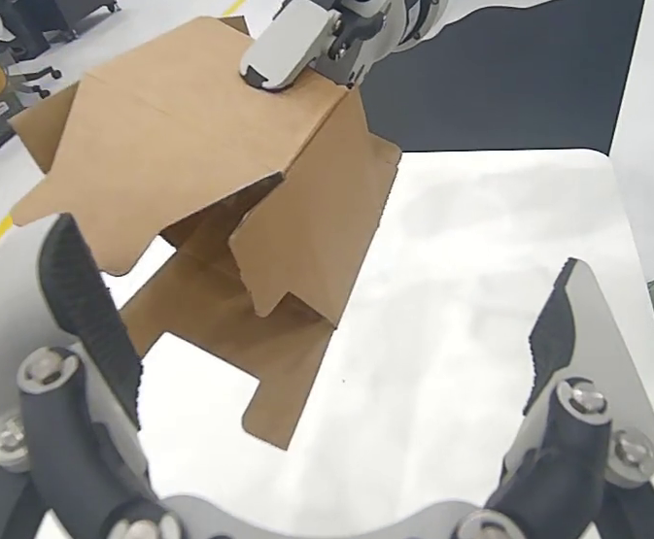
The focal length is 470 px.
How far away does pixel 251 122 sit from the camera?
171 millimetres

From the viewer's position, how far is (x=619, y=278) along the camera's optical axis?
425mm

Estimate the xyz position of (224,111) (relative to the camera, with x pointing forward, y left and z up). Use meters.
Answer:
(0.171, 0.039, 0.060)

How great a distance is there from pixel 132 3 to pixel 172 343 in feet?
16.01

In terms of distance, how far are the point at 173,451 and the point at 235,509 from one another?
0.263ft

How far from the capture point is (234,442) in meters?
0.40

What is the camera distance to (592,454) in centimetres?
7.8

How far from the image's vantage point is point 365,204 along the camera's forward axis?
9.09 inches

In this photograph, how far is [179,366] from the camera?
0.46 metres

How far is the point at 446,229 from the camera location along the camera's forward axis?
0.51 metres

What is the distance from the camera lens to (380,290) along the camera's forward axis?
474 millimetres

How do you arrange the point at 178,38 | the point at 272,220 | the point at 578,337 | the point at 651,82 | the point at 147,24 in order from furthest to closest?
the point at 147,24, the point at 651,82, the point at 178,38, the point at 272,220, the point at 578,337

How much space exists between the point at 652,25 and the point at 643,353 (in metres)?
2.53

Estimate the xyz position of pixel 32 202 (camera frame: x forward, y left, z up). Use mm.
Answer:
(138, 91, 20)

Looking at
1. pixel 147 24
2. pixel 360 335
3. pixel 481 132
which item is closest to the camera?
pixel 360 335

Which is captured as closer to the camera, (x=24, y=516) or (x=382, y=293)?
(x=24, y=516)

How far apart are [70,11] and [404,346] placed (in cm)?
446.0

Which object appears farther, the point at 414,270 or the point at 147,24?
the point at 147,24

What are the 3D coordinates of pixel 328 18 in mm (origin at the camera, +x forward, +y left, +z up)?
(194, -1, 109)

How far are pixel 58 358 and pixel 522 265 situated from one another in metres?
0.45

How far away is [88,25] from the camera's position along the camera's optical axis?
3964 millimetres

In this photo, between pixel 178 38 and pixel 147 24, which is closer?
pixel 178 38

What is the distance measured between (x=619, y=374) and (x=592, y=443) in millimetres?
21
